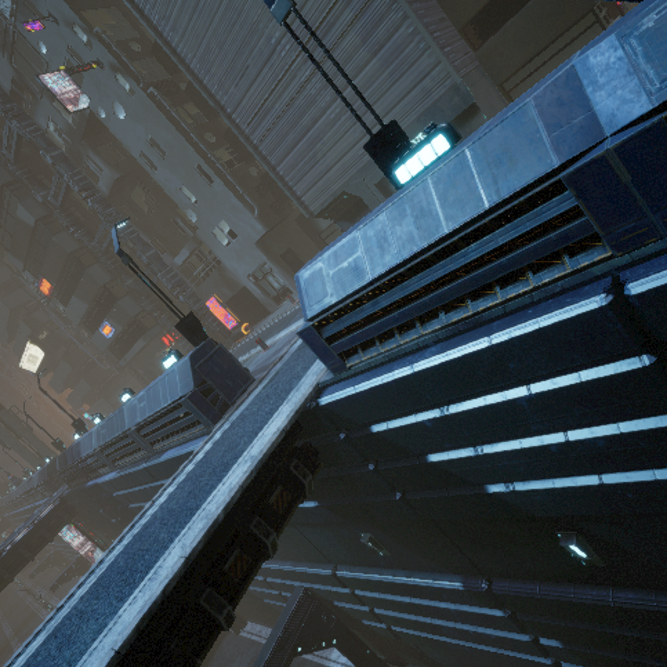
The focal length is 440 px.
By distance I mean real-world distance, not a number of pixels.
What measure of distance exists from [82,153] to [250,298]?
47.0 feet

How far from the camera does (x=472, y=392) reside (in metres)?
6.66

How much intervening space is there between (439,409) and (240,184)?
2131 cm

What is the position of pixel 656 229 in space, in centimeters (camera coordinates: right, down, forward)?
(344, -110, 439)

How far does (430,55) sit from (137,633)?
16.2 m

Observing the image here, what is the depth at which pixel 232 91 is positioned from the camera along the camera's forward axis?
18.5 meters

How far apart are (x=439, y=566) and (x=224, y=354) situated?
27.9 feet

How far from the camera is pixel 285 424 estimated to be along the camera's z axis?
28.4 feet

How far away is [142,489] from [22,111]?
23.8m

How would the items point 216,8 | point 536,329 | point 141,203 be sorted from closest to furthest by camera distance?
point 536,329, point 216,8, point 141,203

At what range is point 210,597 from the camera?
797cm

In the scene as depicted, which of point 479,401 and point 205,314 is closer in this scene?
point 479,401

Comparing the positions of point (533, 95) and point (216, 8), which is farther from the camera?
point (216, 8)

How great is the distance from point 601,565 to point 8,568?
1362 inches

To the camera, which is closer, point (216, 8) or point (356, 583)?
point (356, 583)

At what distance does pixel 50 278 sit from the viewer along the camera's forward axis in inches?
1408

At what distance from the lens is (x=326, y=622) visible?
56.6 feet

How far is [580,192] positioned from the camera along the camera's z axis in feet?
14.9

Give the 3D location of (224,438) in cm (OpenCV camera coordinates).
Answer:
(-264, 253, 1137)

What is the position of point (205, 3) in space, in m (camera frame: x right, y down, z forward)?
(-4.99, -12.93, 16.58)

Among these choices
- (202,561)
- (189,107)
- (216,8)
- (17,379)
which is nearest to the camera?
(202,561)

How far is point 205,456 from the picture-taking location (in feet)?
37.1

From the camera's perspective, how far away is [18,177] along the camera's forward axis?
3031 cm
